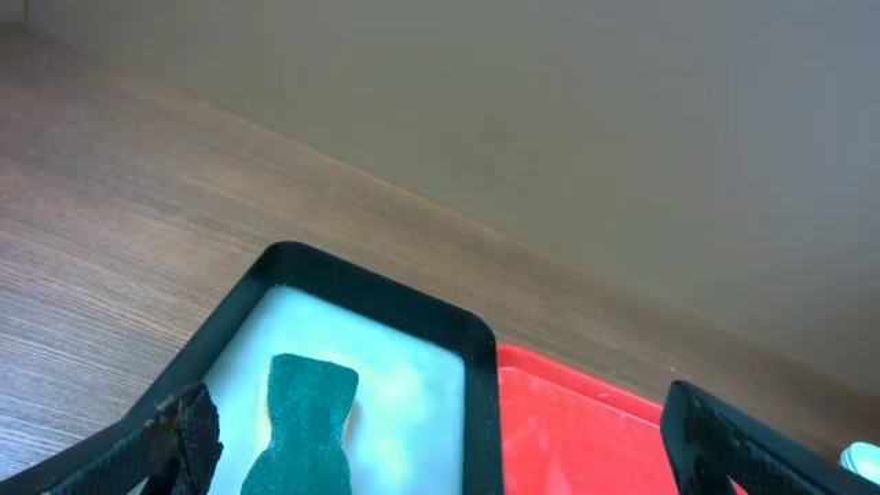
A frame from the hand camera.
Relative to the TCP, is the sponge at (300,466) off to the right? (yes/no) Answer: No
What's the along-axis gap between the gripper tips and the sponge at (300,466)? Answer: Estimated 78 millimeters.
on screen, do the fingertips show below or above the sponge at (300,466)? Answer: In the picture, the fingertips are above the sponge at (300,466).
